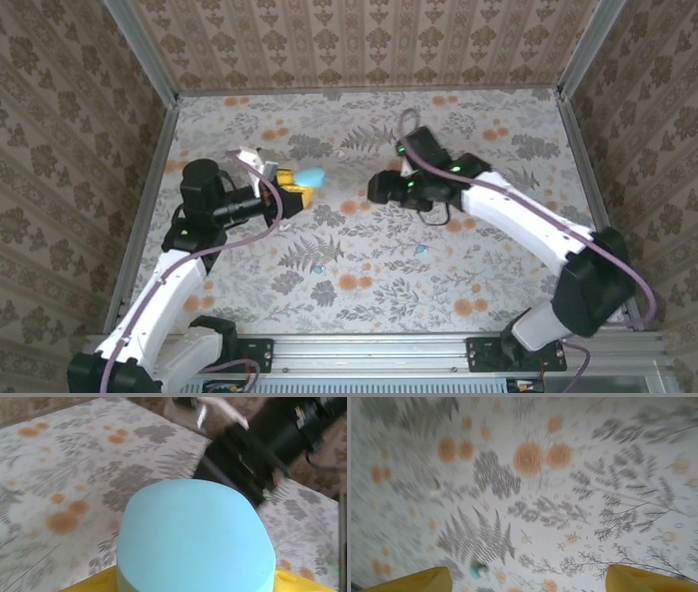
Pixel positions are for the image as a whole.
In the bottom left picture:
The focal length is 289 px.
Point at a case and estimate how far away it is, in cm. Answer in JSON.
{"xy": [195, 564], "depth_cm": 6.5}
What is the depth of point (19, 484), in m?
0.473
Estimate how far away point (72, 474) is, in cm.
53.1
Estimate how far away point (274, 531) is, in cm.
56.2
